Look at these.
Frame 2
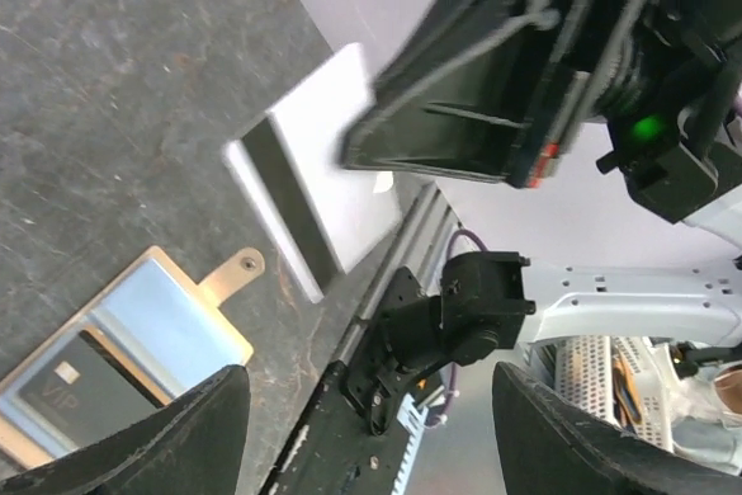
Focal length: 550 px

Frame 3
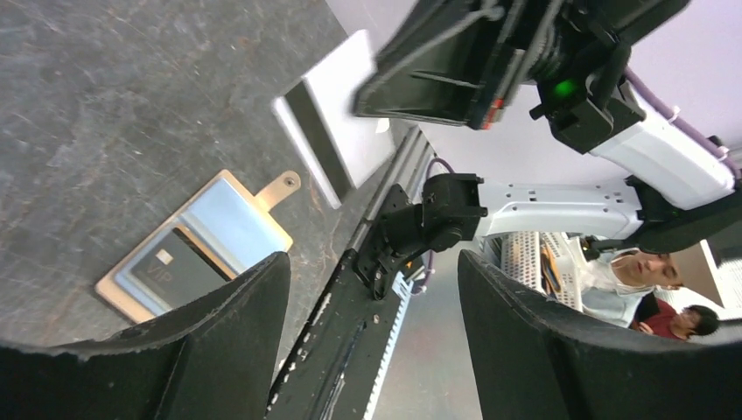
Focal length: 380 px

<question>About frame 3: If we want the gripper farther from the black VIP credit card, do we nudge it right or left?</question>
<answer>right</answer>
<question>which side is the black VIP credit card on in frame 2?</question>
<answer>left</answer>
